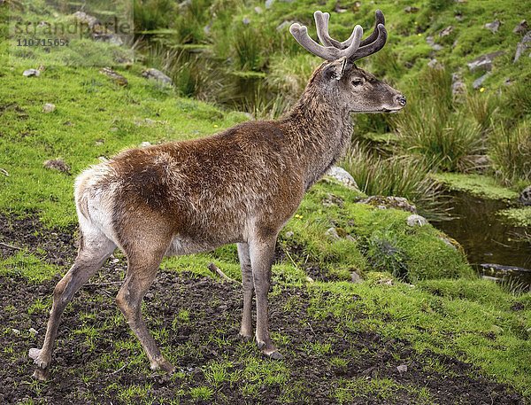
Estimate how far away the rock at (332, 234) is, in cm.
850.0
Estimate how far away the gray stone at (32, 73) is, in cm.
1161.7
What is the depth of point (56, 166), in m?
8.812
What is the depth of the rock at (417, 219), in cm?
902.3
